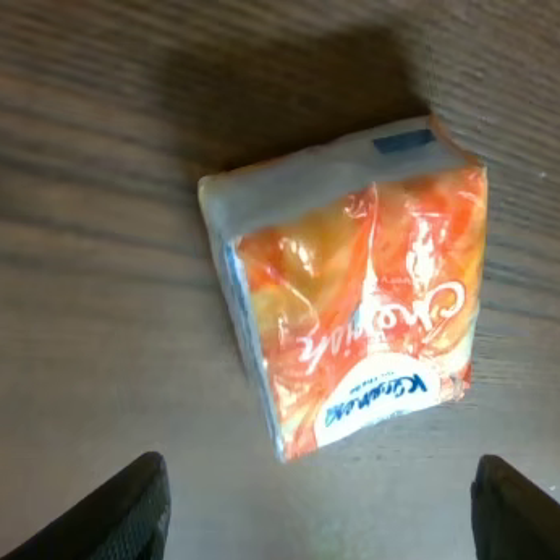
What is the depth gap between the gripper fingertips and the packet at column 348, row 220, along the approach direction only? about 0.017 m
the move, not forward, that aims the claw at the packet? right by 0.006 m / up by 0.044 m
